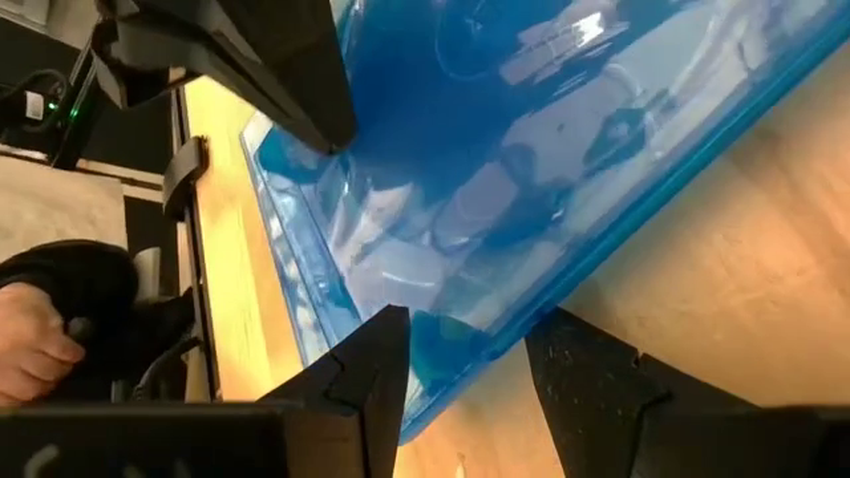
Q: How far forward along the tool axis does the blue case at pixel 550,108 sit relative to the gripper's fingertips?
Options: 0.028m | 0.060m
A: 0.028m
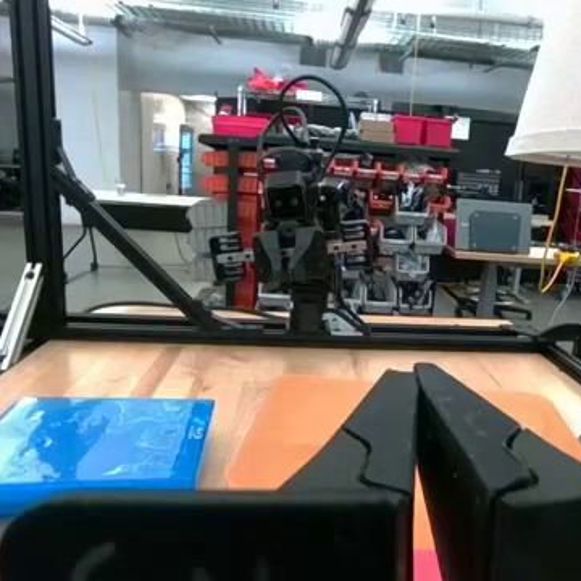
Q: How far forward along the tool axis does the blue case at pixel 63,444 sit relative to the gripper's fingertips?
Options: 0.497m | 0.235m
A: 0.235m
